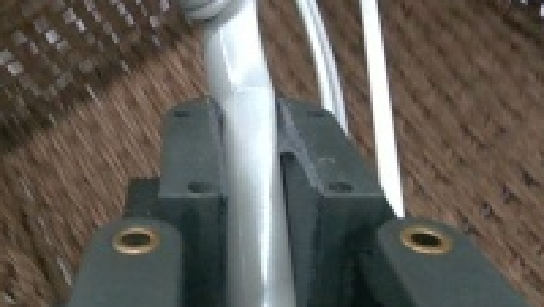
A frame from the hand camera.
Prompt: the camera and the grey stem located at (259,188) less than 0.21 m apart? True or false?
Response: true

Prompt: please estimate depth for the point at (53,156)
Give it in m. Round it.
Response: 0.29

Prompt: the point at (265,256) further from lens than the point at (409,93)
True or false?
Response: false

